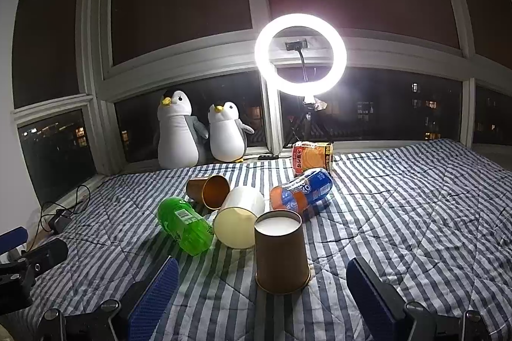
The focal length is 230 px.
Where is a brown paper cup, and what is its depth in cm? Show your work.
Pixel: (281, 252)
Opposite edges: (255, 252), (306, 251)
Size in the image = √((306 - 255)² + (252 - 251)²) = 51 px
Physical size ≈ 5.9 cm
Distance = focal length · physical size / size in the image = 230 · 5.9 / 51 = 26.6 cm
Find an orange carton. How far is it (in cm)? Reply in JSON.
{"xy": [312, 156], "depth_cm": 56.1}
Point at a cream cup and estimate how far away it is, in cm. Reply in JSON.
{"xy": [239, 221], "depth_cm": 34.1}
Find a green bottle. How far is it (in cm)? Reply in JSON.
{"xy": [185, 224], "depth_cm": 33.1}
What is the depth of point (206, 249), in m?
0.36
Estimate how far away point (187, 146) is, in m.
0.75
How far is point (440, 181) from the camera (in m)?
0.47
